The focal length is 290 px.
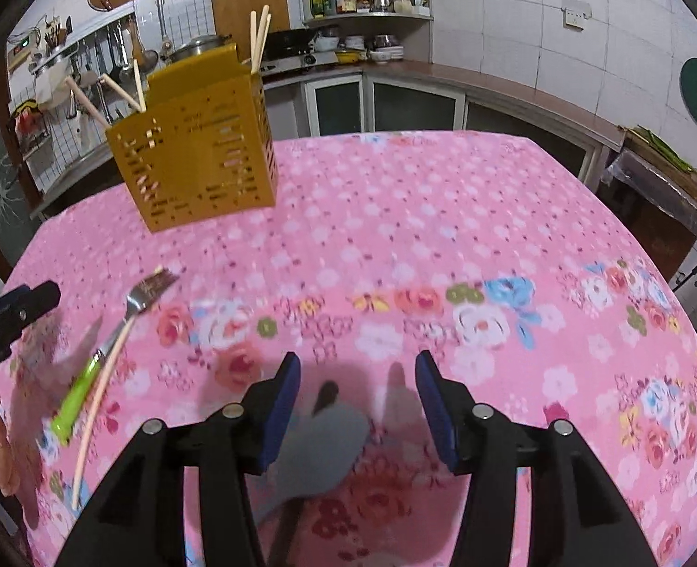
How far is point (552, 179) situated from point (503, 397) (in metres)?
0.319

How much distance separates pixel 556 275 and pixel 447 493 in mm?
180

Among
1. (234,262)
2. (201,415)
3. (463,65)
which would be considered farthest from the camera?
(463,65)

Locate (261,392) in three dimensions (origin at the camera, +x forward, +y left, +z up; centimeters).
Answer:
(8.8, 2.9, -3.7)

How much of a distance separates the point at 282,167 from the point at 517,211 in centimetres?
26.7

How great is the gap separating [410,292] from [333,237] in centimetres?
7.8

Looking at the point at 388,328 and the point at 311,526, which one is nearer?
the point at 311,526

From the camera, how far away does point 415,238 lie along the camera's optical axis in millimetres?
218

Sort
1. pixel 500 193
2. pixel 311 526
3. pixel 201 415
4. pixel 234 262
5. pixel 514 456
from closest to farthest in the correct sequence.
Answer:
pixel 514 456 < pixel 311 526 < pixel 201 415 < pixel 234 262 < pixel 500 193

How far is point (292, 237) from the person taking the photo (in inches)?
8.97

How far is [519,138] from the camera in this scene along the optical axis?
379mm

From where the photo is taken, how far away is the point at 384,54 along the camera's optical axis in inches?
47.69

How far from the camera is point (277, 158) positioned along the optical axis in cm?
33.5

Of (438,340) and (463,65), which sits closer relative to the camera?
(438,340)

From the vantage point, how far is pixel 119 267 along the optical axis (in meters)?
0.223

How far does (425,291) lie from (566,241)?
16.4cm

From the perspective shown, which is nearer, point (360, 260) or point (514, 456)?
point (514, 456)

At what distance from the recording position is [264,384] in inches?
3.68

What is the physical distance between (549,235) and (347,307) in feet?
0.666

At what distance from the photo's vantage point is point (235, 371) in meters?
0.154

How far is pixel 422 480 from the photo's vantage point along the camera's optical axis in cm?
10.9

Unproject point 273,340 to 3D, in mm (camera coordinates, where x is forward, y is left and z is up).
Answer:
(166, 46, -35)

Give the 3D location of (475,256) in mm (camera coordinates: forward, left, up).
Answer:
(203, -97, 21)
